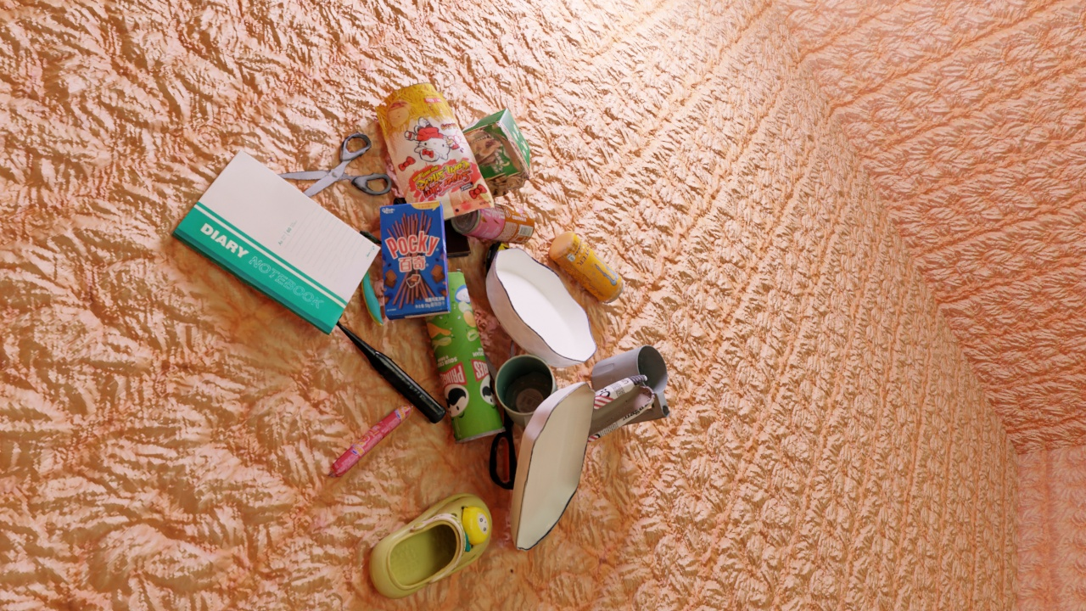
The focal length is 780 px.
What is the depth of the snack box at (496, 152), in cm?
122.6
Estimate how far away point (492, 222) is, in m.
1.179
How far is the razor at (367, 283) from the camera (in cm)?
103.5
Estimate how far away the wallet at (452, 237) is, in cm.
115.2
